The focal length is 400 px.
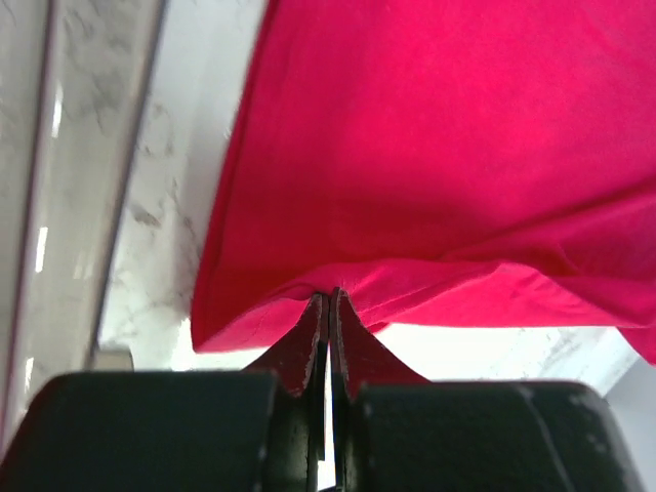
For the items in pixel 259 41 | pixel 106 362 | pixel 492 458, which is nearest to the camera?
pixel 492 458

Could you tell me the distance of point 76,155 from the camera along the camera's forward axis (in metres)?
0.146

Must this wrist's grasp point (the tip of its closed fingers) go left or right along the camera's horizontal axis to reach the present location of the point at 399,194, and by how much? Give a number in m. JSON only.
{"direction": "right", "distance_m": 0.039}

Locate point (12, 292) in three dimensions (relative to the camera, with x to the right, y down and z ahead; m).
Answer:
(-0.131, 0.018, 0.162)

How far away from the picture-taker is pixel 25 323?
0.561ft

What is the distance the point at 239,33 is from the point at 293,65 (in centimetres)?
2.5

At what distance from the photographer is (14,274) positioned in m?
0.158

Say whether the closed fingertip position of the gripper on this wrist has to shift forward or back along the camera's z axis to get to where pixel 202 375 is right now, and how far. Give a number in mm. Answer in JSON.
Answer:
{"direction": "back", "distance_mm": 115}

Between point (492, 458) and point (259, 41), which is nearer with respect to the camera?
point (492, 458)

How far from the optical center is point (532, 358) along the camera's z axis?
46.2 centimetres

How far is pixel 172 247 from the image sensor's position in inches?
7.23

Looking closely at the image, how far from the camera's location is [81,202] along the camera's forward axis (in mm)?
155

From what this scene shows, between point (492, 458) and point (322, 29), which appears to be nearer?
point (492, 458)

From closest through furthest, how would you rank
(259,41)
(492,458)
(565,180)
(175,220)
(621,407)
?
(492,458) < (259,41) < (175,220) < (565,180) < (621,407)

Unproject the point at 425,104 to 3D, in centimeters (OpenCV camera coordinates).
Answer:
(4.7, -7.3, 20.3)

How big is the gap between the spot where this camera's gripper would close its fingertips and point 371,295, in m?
0.081

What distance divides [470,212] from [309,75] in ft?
0.466

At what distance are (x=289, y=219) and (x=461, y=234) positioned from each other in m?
0.122

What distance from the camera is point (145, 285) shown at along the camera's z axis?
18.8 cm

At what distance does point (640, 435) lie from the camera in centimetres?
74.9

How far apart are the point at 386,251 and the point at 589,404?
211mm

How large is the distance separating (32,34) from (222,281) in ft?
0.397

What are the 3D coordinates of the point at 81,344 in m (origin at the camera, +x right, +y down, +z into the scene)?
(-0.120, 0.046, 0.189)

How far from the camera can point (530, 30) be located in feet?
0.678

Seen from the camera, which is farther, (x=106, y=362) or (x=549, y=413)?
(x=106, y=362)

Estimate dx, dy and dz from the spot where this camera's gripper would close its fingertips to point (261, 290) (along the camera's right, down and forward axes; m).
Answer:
(-0.036, 0.004, 0.061)

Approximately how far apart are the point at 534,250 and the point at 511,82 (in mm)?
133
